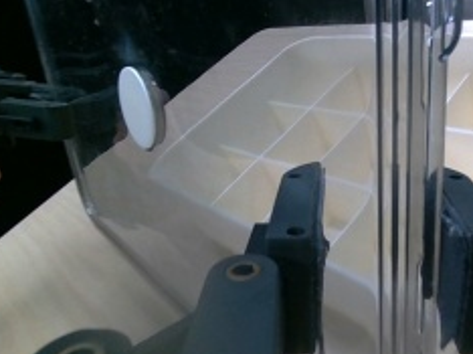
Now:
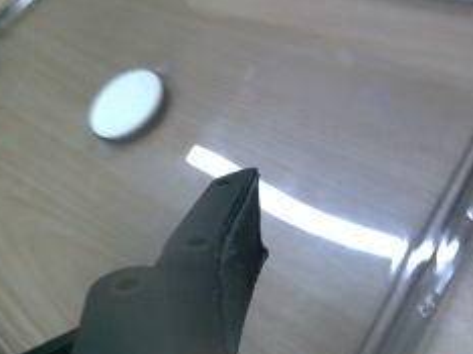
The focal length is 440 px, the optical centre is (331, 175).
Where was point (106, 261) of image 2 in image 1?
out of view
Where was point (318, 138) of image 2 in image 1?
out of view
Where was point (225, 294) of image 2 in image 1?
on the gripper
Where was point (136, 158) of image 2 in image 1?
out of view
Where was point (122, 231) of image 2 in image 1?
out of view
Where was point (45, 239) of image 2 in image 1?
out of view
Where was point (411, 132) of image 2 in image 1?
out of view
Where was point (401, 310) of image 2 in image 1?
out of view
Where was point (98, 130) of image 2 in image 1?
out of view
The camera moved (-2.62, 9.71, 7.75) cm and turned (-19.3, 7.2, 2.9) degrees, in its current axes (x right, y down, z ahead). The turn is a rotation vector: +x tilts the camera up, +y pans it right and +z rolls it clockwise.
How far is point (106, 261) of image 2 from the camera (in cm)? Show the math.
Same point in image 1: out of view, so can't triangulate
Depth ≈ 15.9 cm
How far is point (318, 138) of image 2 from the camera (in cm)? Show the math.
Same point in image 1: out of view, so can't triangulate
Depth ≈ 15.4 cm
